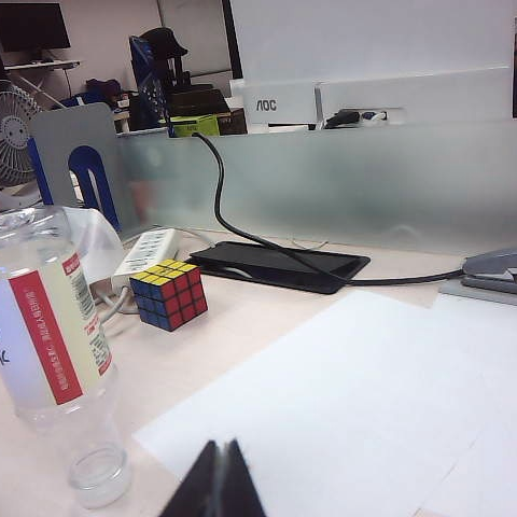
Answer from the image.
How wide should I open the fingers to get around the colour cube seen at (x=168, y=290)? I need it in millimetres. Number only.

78

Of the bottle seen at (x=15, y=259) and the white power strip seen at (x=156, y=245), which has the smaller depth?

bottle

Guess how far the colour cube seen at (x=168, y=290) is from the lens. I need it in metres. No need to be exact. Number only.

0.54

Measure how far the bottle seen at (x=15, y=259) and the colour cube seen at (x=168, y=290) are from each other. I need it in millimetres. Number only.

278

